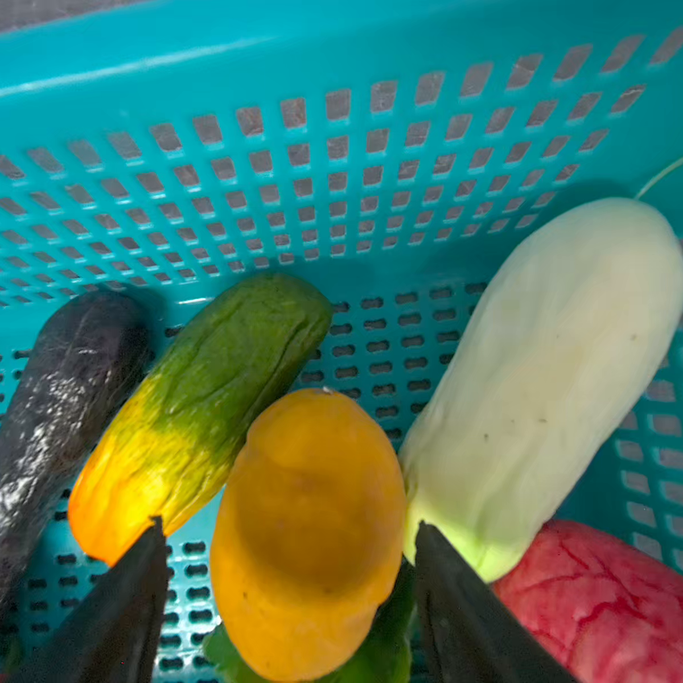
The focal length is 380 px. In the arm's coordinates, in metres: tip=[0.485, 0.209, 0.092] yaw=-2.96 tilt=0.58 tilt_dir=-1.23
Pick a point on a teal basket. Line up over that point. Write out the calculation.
Teal basket: at (156, 150)
Spot straight below the gripper: (289, 529)
Gap right in the image ≈ -0.032 m
Gap up in the image ≈ 0.092 m
Image right, in the arm's axes = (cos(yaw), sin(yaw)) = (cos(-2.96), sin(-2.96)) = (-0.984, -0.181)
Image up, in the arm's axes = (-sin(yaw), cos(yaw)) = (0.181, -0.984)
Move = gap right * image right + gap up * image up = -0.032 * (-0.984, -0.181) + 0.092 * (0.181, -0.984) = (0.048, -0.085) m
Target = tip + move = (0.485, 0.209) + (0.048, -0.085) = (0.533, 0.124) m
Distance to move = sqrt(0.048^2 + (-0.085)^2) = 0.098 m
Lined up to begin with (within 0.02 m)? 0.098 >= 0.02, so no
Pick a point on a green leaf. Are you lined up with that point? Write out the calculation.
Green leaf: at (383, 660)
Spot straight below the gripper: (289, 529)
Gap right in the image ≈ 0.027 m
Gap up in the image ≈ -0.042 m
Image right, in the arm's axes = (cos(yaw), sin(yaw)) = (cos(-2.96), sin(-2.96)) = (-0.984, -0.181)
Image up, in the arm's axes = (-sin(yaw), cos(yaw)) = (0.181, -0.984)
Move = gap right * image right + gap up * image up = 0.027 * (-0.984, -0.181) + (-0.042) * (0.181, -0.984) = (-0.034, 0.036) m
Target = tip + move = (0.485, 0.209) + (-0.034, 0.036) = (0.451, 0.245) m
Distance to move = sqrt((-0.034)^2 + 0.036^2) = 0.050 m
Lined up (within 0.02 m)? 0.050 >= 0.02, so no
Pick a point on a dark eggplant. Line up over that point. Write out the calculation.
Dark eggplant: at (91, 349)
Spot straight below the gripper: (289, 529)
Gap right in the image ≈ -0.080 m
Gap up in the image ≈ 0.048 m
Image right, in the arm's axes = (cos(yaw), sin(yaw)) = (cos(-2.96), sin(-2.96)) = (-0.984, -0.181)
Image up, in the arm's axes = (-sin(yaw), cos(yaw)) = (0.181, -0.984)
Move = gap right * image right + gap up * image up = -0.080 * (-0.984, -0.181) + 0.048 * (0.181, -0.984) = (0.087, -0.033) m
Target = tip + move = (0.485, 0.209) + (0.087, -0.033) = (0.572, 0.176) m
Distance to move = sqrt(0.087^2 + (-0.033)^2) = 0.093 m
Lined up to begin with (within 0.02 m)? 0.093 >= 0.02, so no
